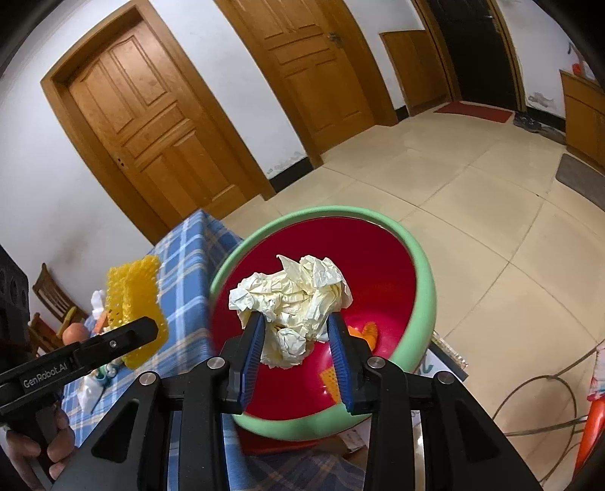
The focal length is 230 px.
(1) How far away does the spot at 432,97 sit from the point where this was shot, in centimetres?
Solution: 168.9 centimetres
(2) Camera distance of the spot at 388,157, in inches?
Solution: 54.1 inches
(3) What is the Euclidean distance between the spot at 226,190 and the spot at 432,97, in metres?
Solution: 2.266 metres
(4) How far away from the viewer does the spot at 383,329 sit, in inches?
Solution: 14.5 inches
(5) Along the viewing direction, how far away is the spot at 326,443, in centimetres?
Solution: 27.5 centimetres
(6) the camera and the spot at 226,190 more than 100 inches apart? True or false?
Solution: False
